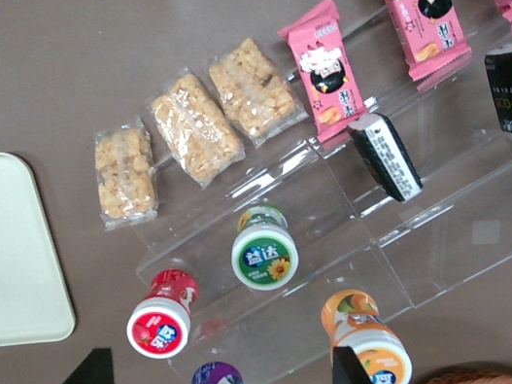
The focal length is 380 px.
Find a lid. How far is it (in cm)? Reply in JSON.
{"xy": [158, 326], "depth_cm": 33.2}
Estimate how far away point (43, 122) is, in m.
0.45
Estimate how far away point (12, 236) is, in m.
0.49
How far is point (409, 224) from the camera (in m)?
0.33
